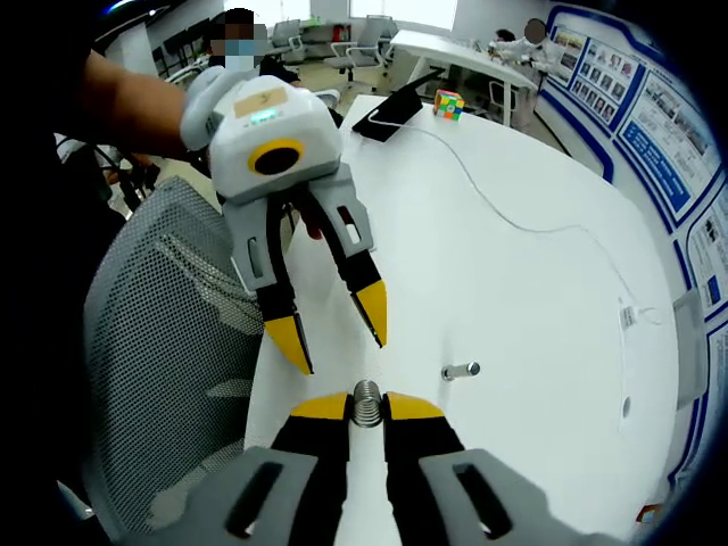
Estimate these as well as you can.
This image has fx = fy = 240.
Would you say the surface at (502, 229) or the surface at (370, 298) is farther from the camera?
the surface at (502, 229)
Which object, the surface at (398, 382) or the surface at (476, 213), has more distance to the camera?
the surface at (476, 213)
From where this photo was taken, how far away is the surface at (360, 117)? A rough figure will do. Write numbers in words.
seventeen inches
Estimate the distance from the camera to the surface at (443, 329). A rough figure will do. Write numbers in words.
nine inches
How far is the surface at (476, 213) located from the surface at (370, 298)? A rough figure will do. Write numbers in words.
ten inches
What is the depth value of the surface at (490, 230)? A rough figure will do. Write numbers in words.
twelve inches
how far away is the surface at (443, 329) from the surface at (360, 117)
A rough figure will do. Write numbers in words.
eighteen inches
